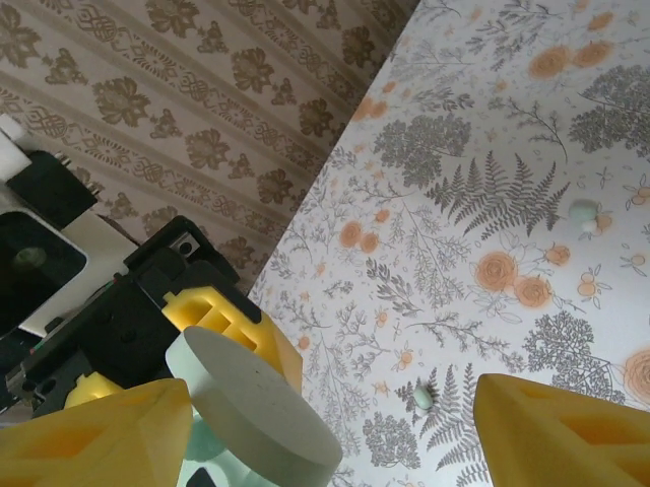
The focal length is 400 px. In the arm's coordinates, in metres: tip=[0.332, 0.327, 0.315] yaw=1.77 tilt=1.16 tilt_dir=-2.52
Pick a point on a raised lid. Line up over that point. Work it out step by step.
Raised lid: at (254, 401)
Where the gripper would land: (620, 449)
Gap right in the picture ≈ -0.030 m
Gap up in the picture ≈ 0.002 m
Picture right, in the arm's axes = (cos(yaw), sin(yaw)) = (cos(1.77), sin(1.77)) = (-0.198, 0.980)
Picture up, in the arm's axes = (-sin(yaw), cos(yaw)) = (-0.980, -0.198)
Move = gap right · picture right + gap up · picture up = -0.030 · (-0.198, 0.980) + 0.002 · (-0.980, -0.198) = (0.004, -0.030) m
Target = tip + move = (0.332, 0.327) + (0.004, -0.030) = (0.336, 0.297) m
Distance to move = √(0.004² + (-0.030)²) = 0.030 m
Lined up before moving (within 0.02 m)? 0.030 ≥ 0.02, so no
